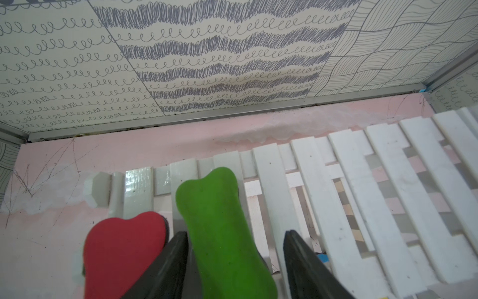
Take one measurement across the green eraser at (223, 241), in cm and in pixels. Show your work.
Actual span ≈ 2.9 cm
Edges: (194, 252), (250, 232)
Span in the image = √((250 - 194)² + (252 - 232)²) = 59 px
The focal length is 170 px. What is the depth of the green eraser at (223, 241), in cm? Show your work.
Depth = focal length × actual span / span in the image = 170 × 2.9 / 59 = 8.4 cm
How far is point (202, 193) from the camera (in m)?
0.09
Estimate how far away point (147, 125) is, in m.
0.47
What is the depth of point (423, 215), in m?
0.11
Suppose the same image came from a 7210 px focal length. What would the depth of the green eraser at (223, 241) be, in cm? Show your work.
Depth = focal length × actual span / span in the image = 7210 × 2.9 / 59 = 354.4 cm
